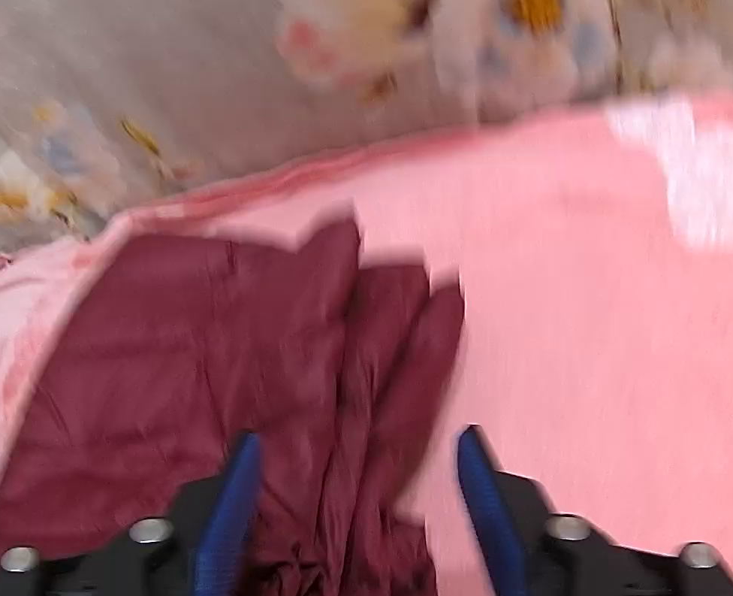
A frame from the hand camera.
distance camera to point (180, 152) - 52.6 cm
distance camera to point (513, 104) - 48.3 cm
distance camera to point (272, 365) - 20.3 cm
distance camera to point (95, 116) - 47.9 cm
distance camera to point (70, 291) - 50.2 cm
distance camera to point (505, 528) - 7.6 cm
